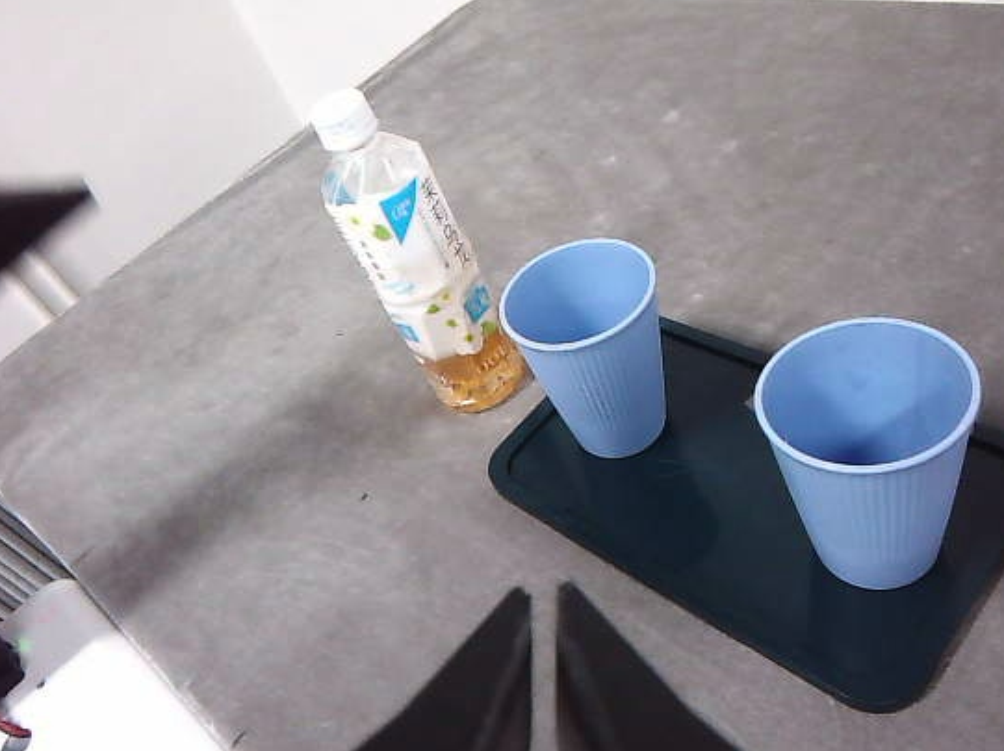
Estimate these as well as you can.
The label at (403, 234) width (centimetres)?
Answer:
I'd estimate 5.8 cm.
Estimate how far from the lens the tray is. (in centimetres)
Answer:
44.0 cm from the camera.
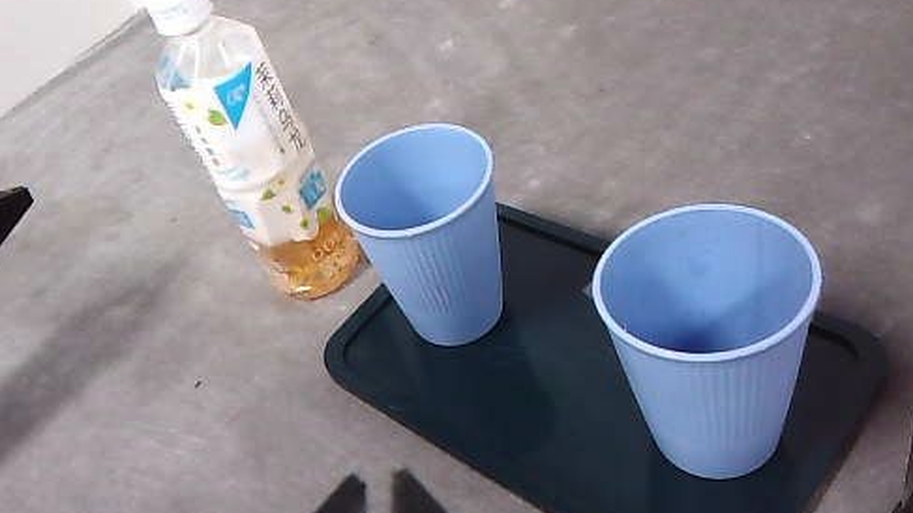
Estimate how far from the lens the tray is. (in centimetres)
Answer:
44.0 cm from the camera.
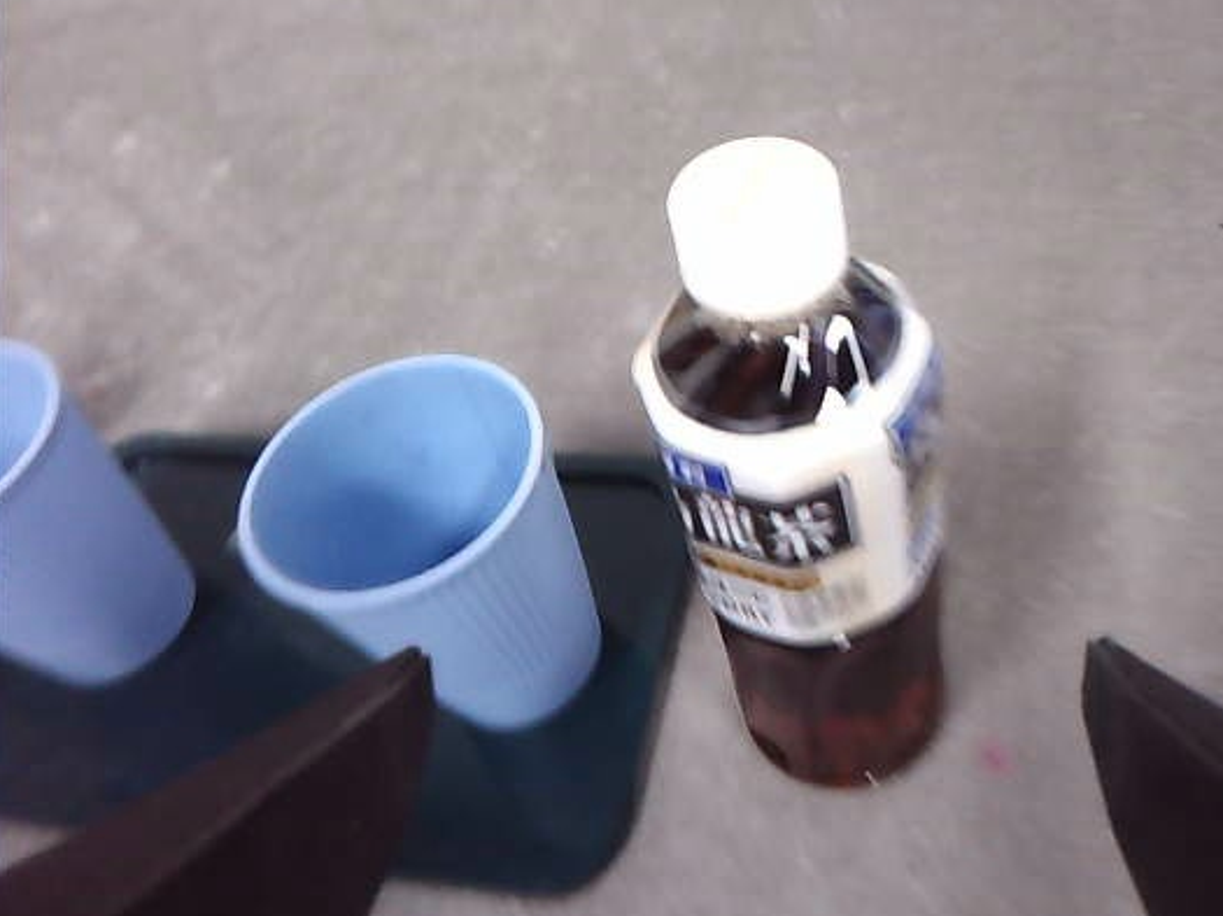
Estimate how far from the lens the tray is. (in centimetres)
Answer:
32.4 cm from the camera.
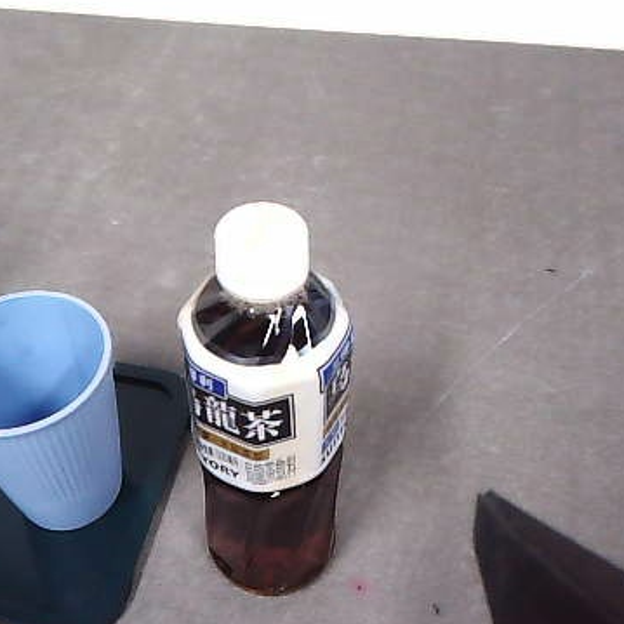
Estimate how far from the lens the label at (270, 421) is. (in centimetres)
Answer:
27.3 cm from the camera.
